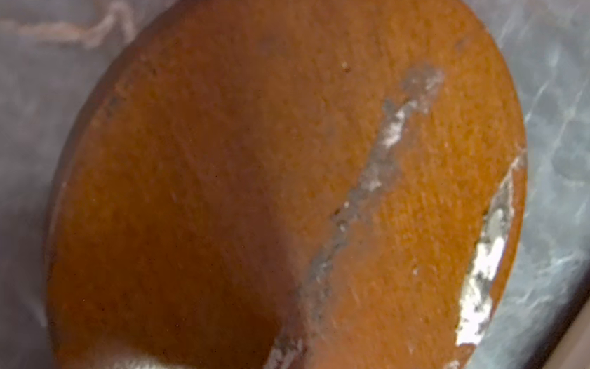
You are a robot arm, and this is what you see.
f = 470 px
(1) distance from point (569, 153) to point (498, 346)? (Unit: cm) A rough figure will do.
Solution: The distance is about 6 cm.
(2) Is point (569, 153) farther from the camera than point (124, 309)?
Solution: yes
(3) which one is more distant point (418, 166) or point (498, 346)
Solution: That's point (498, 346).
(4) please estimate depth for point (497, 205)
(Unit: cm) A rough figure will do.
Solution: Looks like 11 cm.
